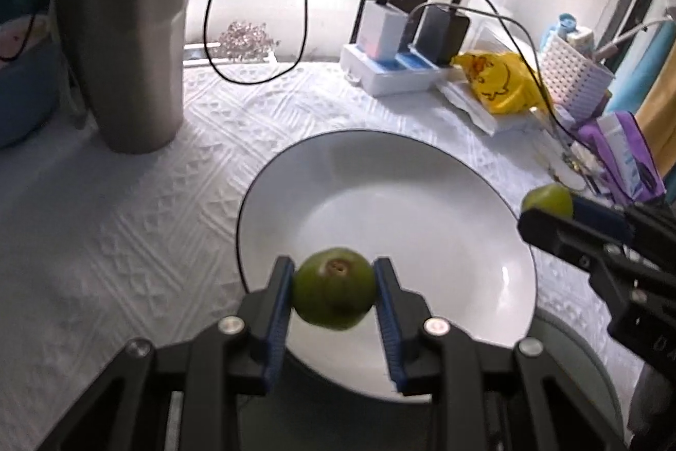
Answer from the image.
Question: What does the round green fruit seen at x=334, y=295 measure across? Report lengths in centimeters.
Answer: 2.8 centimeters.

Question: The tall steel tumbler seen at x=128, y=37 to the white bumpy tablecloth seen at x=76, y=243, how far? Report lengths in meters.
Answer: 0.125 meters.

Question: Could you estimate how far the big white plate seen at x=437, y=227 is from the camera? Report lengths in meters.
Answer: 0.202 meters.

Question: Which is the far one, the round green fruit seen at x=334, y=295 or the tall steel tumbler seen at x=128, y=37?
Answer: The tall steel tumbler.

